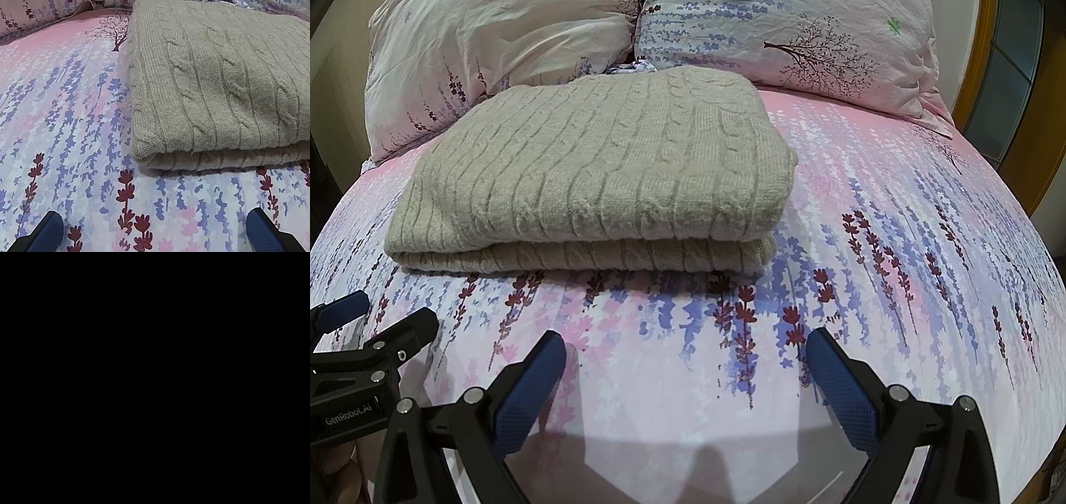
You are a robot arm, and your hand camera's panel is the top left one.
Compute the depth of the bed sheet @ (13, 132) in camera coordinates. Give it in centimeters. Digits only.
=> 15.2
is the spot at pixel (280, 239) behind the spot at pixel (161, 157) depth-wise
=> No
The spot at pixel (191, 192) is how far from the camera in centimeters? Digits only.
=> 11.6
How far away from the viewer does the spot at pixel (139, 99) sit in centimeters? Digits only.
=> 11.5
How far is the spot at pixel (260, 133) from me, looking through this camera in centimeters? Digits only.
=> 11.3
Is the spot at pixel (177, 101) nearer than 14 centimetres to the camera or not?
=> Yes
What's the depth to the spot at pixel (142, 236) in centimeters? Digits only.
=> 9.9
